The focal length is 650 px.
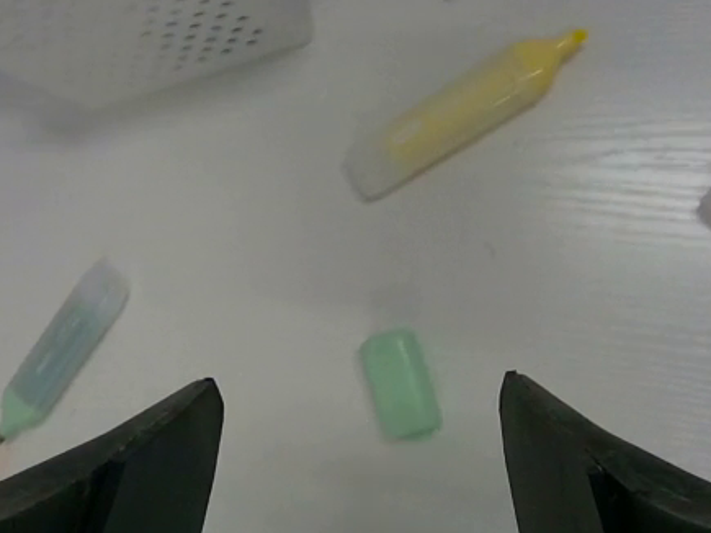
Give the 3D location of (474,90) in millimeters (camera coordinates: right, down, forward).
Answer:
(47, -68, 254)

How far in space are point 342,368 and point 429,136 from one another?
0.101 m

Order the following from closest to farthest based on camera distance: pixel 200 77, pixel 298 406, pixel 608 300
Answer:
pixel 608 300 → pixel 298 406 → pixel 200 77

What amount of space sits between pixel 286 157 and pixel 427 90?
67mm

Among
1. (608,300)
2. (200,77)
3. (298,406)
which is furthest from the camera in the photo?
(200,77)

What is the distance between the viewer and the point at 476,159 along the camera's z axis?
26.1 cm

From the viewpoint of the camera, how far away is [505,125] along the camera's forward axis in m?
0.258

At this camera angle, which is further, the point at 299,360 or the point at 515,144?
the point at 299,360

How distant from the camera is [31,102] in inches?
13.22

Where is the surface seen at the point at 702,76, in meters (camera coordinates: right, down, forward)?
(0.128, -0.070, 0.237)

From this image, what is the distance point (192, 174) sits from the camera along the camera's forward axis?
0.993ft

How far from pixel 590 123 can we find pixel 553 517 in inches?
7.32

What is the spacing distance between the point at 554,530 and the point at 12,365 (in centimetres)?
30.6

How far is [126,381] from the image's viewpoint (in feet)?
0.998

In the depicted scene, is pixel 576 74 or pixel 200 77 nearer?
pixel 576 74

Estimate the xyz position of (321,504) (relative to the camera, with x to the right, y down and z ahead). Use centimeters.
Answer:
(-1.4, 10.1, 26.8)

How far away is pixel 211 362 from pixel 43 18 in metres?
0.148

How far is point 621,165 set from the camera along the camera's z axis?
0.797 feet

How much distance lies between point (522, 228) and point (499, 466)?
94mm

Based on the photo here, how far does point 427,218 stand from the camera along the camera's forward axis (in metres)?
0.265

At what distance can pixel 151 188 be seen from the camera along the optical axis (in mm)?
309

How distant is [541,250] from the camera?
24.9 centimetres

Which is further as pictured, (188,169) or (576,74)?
(188,169)
